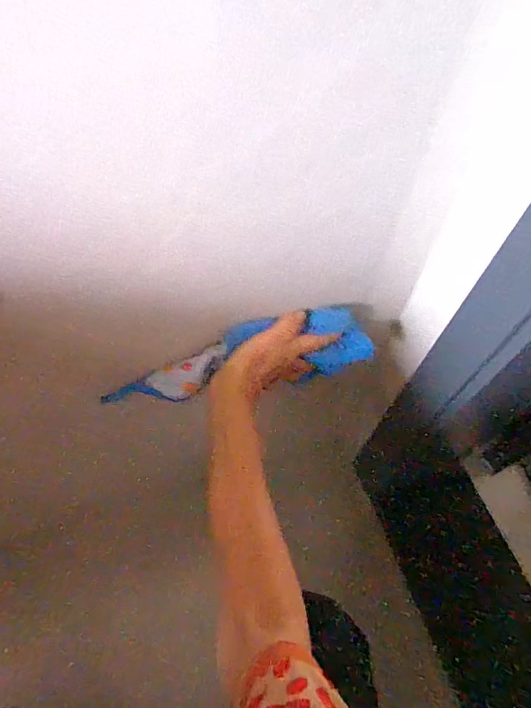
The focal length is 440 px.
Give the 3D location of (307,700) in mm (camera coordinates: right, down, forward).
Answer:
(25, 205, 261)

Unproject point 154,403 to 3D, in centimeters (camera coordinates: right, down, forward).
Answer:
(-10.4, 4.7, 41.3)

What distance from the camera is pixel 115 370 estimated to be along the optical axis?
402 mm

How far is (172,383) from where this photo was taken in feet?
1.41

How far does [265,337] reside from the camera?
41.5 cm

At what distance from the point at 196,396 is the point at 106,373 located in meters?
0.09

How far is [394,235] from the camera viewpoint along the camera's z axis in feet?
1.56

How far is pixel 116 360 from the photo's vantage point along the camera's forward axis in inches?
15.86

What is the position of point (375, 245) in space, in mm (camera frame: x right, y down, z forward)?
(119, -117, 482)

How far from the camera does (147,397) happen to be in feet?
1.36

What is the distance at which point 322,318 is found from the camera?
446 mm

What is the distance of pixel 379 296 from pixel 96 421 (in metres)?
0.33

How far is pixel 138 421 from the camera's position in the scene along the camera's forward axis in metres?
0.40

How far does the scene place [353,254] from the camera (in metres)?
0.48
